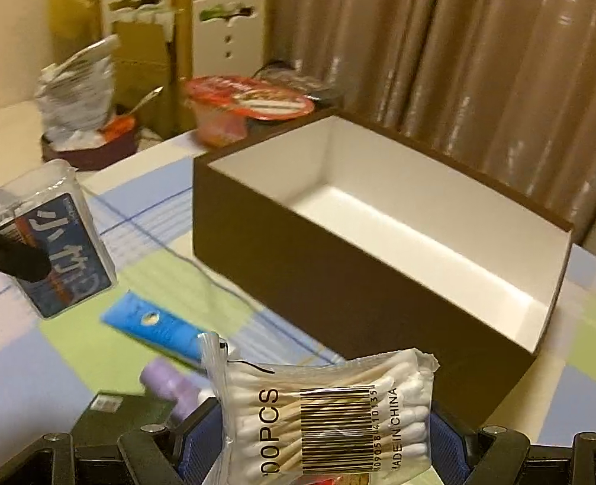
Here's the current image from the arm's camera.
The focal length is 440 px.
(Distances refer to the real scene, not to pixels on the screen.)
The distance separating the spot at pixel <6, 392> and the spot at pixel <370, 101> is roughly 1.626 metres.
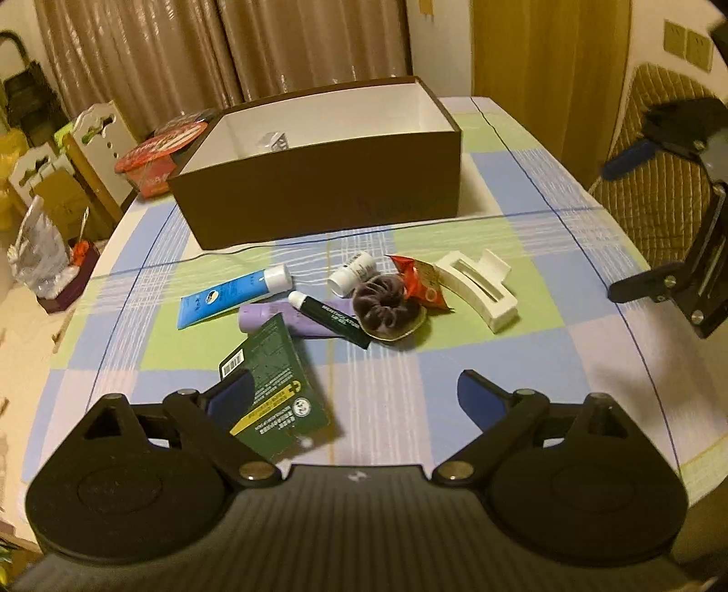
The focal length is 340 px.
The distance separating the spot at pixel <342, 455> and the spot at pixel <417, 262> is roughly 0.178 metres.
